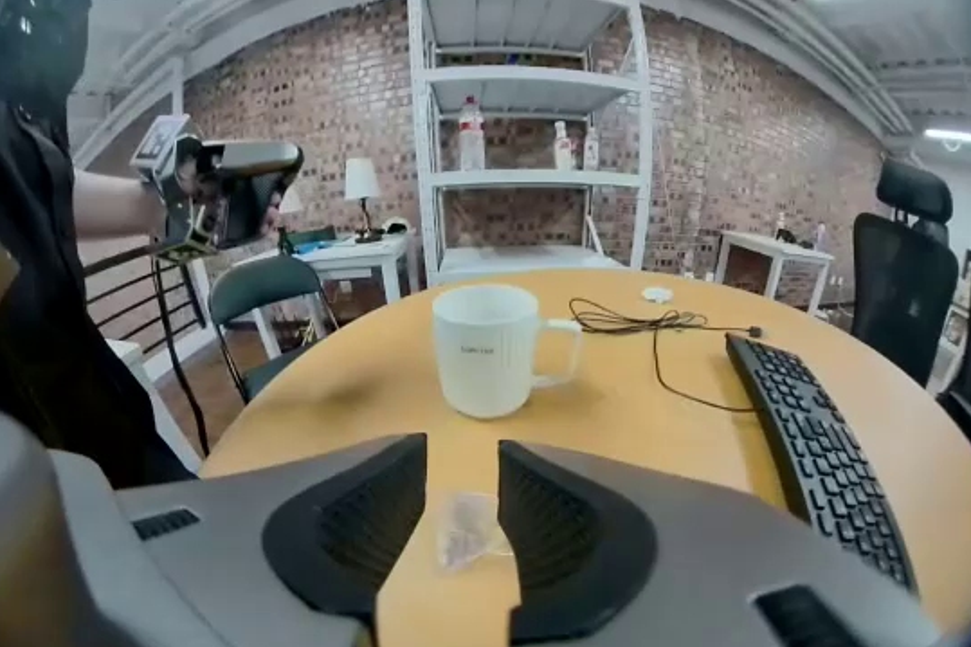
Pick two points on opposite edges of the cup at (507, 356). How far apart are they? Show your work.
True span ~ 11.6 cm
Endpoints: (507, 285), (507, 415)
Apparent span = 415 - 285 = 130 px
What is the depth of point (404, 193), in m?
1.63
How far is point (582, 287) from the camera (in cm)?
53.5
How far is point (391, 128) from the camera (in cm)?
147.3
